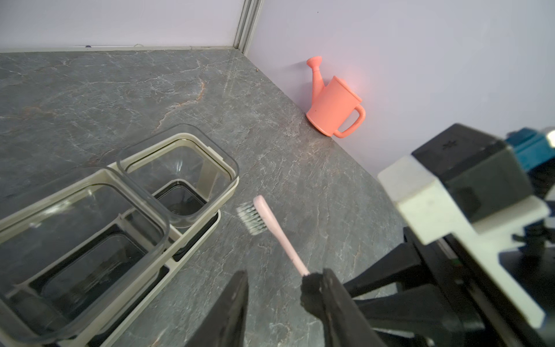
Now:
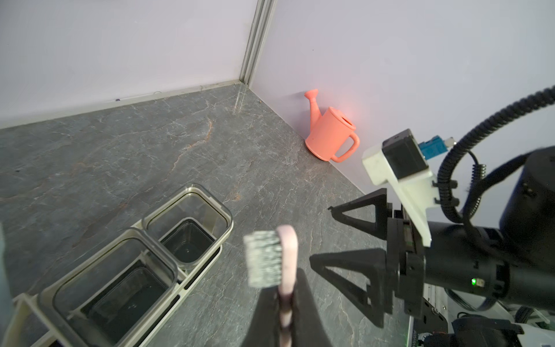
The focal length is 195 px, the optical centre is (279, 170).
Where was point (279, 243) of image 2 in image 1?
moved
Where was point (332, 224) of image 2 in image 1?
[338, 200]
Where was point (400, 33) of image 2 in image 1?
out of view
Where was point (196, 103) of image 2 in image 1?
[186, 61]
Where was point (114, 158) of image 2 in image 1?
[83, 107]
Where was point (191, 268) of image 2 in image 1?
[185, 226]
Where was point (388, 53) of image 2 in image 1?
[401, 16]
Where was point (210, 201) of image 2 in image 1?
[210, 152]
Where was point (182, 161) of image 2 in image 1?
[170, 120]
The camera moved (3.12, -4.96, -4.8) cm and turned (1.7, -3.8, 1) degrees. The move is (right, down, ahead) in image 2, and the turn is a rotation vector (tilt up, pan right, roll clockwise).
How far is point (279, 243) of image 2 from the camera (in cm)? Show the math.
In image 1: it moved, so can't triangulate
Depth by eye ≈ 7.1 cm
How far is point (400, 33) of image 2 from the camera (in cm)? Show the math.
In image 1: out of view, so can't triangulate
Depth by eye ≈ 44.1 cm
